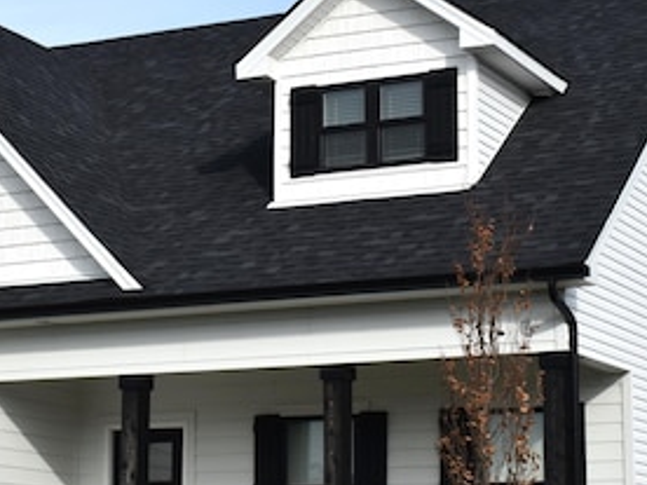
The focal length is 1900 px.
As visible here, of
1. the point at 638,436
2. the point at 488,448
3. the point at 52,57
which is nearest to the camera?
the point at 488,448

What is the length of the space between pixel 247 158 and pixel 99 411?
3.63m

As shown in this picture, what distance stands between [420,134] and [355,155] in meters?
0.81

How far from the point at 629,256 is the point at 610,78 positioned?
288 centimetres

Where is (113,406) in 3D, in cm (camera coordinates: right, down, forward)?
(-254, 199, 2299)

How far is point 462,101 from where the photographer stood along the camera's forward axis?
21130mm

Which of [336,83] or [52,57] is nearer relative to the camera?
[336,83]

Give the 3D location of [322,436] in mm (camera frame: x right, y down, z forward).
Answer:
(-14, 2228, 21807)

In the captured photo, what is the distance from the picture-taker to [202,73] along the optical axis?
26753 millimetres

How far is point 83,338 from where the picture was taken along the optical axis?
69.0ft

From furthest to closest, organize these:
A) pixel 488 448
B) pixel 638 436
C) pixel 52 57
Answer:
pixel 52 57, pixel 638 436, pixel 488 448

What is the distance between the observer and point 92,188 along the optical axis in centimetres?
2289

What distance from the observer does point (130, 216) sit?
74.6 ft

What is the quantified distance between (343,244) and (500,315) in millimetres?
2273

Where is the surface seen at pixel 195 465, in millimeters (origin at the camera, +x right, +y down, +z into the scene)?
(-1510, 2635, 22458)

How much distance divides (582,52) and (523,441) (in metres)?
8.04

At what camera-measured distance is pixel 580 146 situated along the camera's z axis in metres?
21.1

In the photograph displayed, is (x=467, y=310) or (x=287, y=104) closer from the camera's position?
(x=467, y=310)

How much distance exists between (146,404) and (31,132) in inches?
164

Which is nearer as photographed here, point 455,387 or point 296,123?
point 455,387

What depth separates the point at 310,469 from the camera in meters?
21.8

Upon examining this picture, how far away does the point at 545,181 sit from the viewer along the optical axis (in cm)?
2043

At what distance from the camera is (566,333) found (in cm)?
1865
